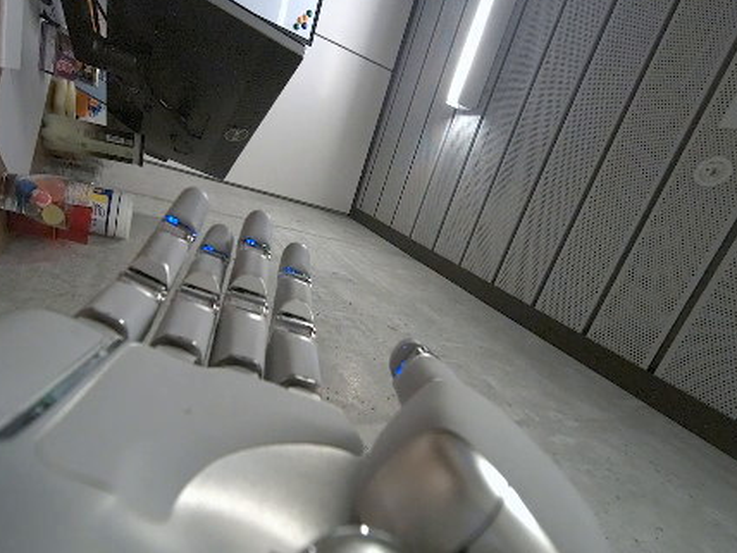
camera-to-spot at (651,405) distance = 1.21 m
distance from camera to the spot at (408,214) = 2.16 m
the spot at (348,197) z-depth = 2.60 m
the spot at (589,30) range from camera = 1.49 m
